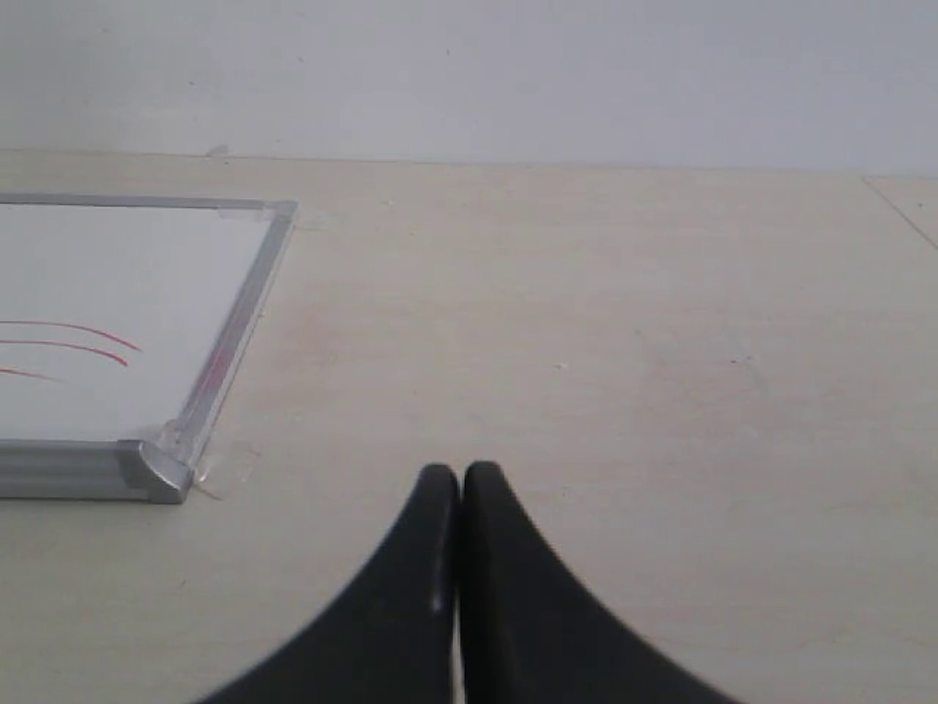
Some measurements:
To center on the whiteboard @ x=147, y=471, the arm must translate left.
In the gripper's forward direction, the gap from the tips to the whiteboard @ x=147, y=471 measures 17 cm.
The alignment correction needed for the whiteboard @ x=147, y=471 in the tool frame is 14 cm to the left and 10 cm down.
